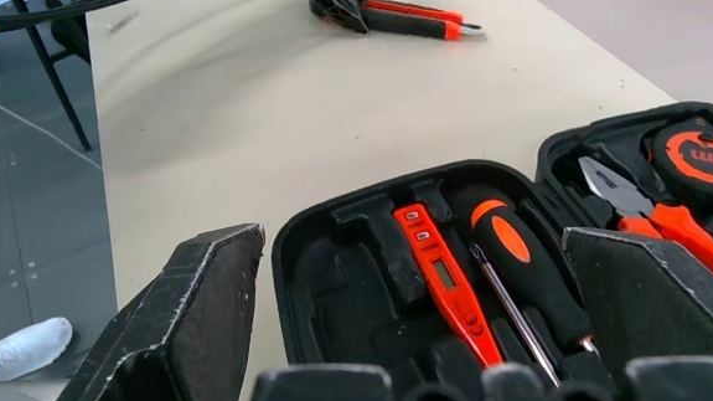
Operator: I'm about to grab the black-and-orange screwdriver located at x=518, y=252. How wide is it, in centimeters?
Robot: 2.5 centimeters
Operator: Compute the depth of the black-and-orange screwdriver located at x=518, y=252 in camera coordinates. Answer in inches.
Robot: About 9.2 inches from the camera.
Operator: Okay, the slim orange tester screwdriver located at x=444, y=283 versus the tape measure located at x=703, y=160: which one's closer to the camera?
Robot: The slim orange tester screwdriver is the nearer one.
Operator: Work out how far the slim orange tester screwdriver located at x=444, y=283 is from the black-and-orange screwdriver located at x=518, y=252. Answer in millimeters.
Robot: That's roughly 39 millimeters.
